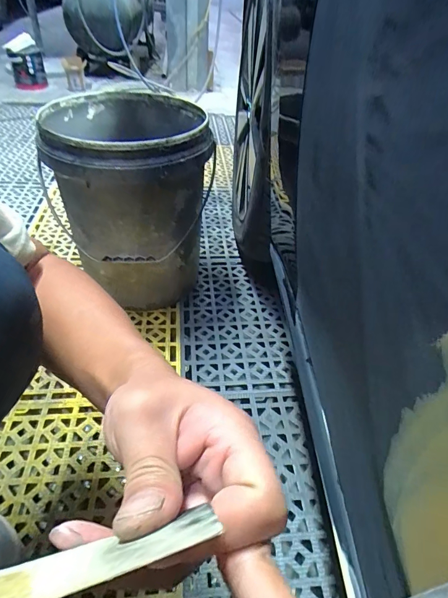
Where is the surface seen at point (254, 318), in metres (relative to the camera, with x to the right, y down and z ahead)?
(0.067, 0.042, 0.796)

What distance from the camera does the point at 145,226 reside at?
24.91 inches

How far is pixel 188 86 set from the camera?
1740 millimetres

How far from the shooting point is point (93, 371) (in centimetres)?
27.4

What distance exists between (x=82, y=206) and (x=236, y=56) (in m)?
2.133

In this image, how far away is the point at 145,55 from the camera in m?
2.019

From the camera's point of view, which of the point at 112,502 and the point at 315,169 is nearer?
the point at 315,169

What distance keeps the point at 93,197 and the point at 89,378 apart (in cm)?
40.4

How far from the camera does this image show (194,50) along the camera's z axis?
158.5 cm

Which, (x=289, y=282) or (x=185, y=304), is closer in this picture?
(x=289, y=282)

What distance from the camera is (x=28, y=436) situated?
1.869 ft

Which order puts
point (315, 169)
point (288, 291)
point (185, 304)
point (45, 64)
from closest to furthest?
point (315, 169) < point (288, 291) < point (185, 304) < point (45, 64)

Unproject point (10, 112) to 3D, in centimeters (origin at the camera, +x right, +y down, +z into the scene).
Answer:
(-86.6, -75.4, 148.3)

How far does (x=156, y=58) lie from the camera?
189.9 cm

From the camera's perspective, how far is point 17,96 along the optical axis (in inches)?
66.42

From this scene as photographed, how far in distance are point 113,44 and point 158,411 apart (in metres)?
1.895

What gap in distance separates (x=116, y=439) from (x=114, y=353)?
0.318 ft

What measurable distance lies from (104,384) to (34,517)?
36.5 cm

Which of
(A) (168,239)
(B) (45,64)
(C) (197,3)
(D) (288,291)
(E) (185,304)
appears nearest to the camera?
(D) (288,291)

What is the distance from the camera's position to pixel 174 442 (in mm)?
180

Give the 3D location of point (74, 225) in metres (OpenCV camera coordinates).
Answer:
(-0.272, -0.133, 0.665)

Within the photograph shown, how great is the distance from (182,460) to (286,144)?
64.1 cm

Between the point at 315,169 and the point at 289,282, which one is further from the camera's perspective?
the point at 289,282
